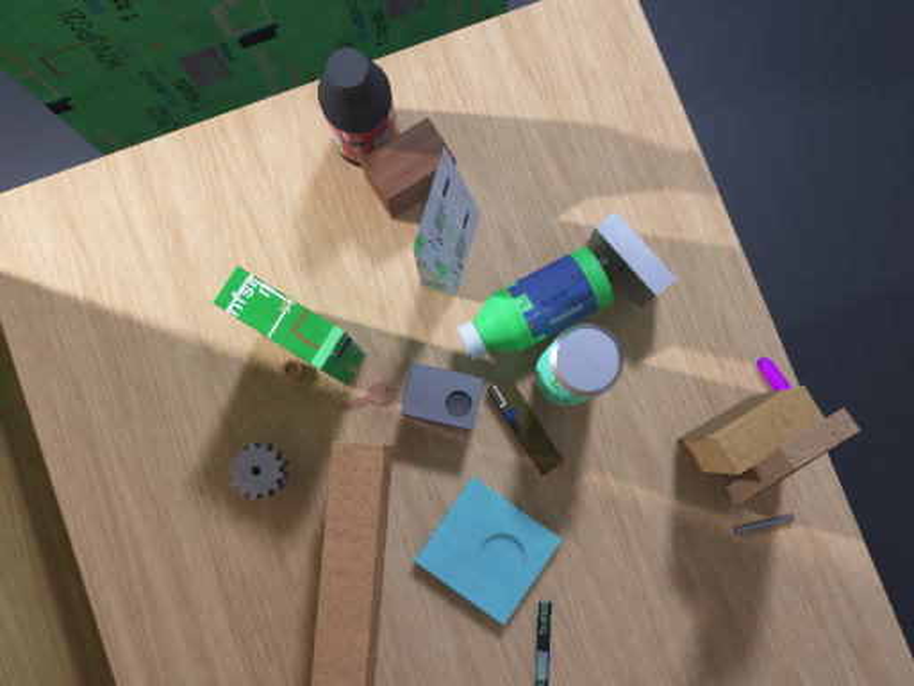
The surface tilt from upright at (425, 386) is 90°.
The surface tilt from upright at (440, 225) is 11°.
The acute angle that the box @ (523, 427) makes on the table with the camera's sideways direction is 58°.
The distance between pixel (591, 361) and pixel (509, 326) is 11 centimeters.
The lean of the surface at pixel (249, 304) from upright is 90°.
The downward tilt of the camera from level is 83°.
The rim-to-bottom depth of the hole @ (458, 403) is 4 centimeters.
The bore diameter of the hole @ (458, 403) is 2 centimeters.
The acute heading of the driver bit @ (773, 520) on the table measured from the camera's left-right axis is 13°.
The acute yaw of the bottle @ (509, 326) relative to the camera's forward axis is 63°.
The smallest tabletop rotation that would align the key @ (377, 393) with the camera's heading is 70°.
